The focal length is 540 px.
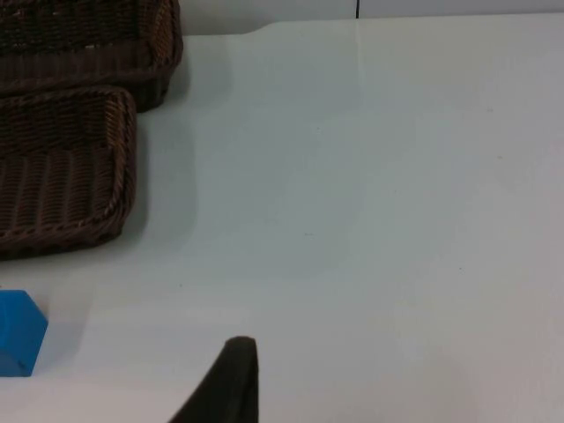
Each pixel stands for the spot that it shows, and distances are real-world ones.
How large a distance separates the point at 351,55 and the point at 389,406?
44.6cm

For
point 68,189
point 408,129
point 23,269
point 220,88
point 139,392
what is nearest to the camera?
point 139,392

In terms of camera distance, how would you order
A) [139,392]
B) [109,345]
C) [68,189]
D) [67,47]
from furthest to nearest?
[67,47]
[68,189]
[109,345]
[139,392]

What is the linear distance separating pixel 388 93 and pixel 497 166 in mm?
154

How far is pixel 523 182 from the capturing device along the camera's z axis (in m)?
0.522

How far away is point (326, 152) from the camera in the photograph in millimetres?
563

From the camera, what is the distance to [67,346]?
43.1 centimetres

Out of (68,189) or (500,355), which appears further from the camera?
(68,189)

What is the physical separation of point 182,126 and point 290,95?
5.12 inches

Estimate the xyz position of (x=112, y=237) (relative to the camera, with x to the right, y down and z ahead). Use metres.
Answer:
(-0.150, 0.010, 0.481)

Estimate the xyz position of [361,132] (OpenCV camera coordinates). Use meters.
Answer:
(0.087, -0.102, 0.580)

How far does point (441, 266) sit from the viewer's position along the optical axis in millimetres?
464

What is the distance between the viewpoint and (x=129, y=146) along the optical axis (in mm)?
490

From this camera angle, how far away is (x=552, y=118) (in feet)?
1.903

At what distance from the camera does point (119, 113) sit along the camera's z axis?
1.726 ft

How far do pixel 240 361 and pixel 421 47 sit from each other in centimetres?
65.4

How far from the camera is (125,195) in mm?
452

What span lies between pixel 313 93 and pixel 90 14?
0.968ft

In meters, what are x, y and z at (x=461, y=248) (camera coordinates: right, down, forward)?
(0.159, 0.020, 0.474)

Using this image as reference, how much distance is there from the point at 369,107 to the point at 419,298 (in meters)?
0.252

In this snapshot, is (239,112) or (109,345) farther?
(239,112)

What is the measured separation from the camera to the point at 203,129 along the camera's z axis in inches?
23.46
